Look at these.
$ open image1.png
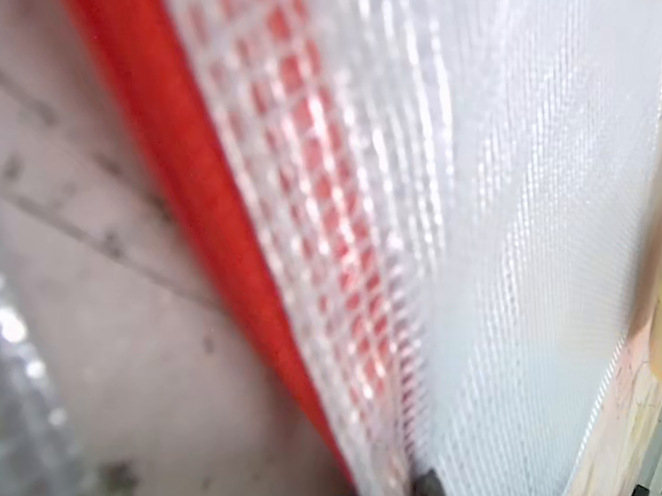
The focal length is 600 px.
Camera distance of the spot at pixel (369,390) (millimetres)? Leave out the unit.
83
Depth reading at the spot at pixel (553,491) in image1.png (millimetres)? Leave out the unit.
199
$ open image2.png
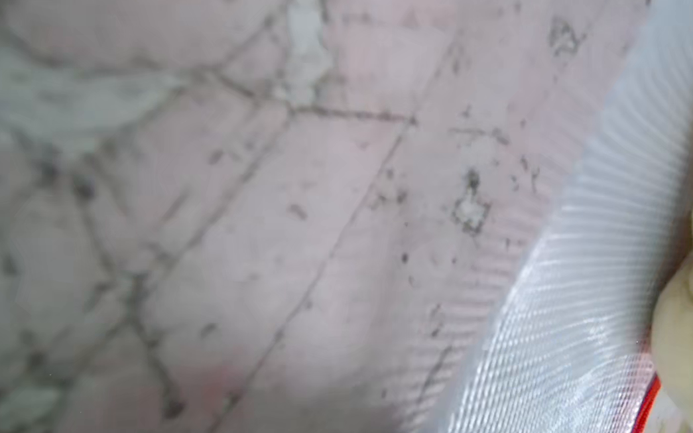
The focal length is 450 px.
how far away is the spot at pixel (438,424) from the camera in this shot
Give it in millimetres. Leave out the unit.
101
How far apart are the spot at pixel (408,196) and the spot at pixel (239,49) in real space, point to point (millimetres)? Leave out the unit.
33
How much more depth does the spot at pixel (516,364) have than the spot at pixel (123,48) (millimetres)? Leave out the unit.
64
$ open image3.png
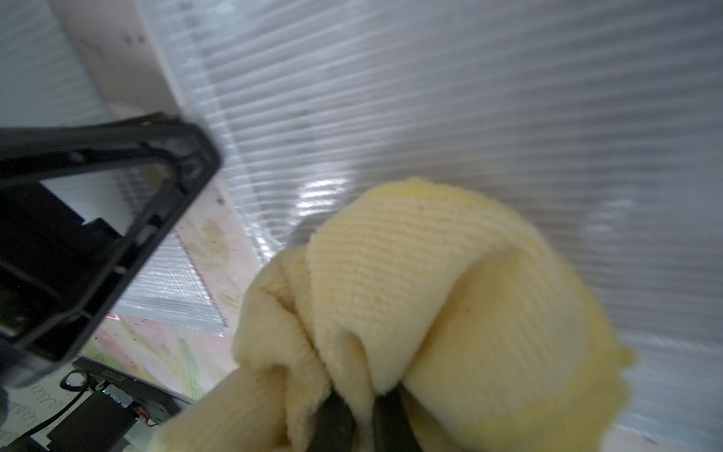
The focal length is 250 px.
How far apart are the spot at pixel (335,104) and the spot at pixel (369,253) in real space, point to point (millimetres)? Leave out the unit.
40
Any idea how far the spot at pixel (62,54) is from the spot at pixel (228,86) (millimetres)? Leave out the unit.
77
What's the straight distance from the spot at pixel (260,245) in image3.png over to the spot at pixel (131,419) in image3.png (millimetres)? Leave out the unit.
382
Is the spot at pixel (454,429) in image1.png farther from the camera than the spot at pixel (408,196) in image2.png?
yes
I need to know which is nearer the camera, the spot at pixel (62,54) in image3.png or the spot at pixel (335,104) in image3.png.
spot at pixel (335,104) in image3.png
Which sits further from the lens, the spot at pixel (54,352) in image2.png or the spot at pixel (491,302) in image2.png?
spot at pixel (491,302) in image2.png
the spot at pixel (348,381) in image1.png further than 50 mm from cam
yes
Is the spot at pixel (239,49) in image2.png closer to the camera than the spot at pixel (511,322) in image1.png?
yes
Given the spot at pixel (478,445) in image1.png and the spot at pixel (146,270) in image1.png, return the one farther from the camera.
spot at pixel (478,445) in image1.png
